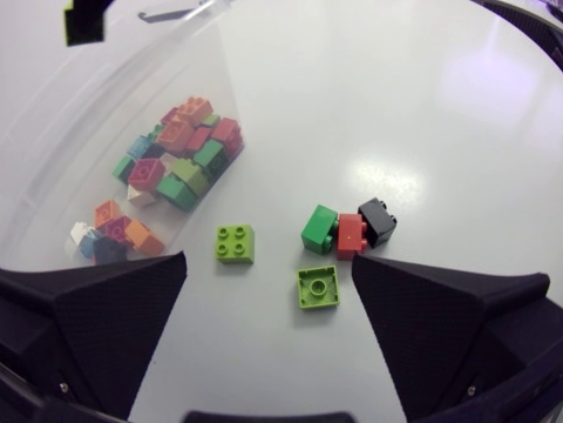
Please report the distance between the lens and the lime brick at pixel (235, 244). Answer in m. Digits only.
0.231
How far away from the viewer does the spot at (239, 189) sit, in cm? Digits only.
28.3
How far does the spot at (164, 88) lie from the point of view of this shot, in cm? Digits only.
16.6
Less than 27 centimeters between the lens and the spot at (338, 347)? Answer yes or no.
Yes
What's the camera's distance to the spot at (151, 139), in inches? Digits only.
7.1
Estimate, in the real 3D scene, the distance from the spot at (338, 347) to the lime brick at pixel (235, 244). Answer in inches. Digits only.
5.0
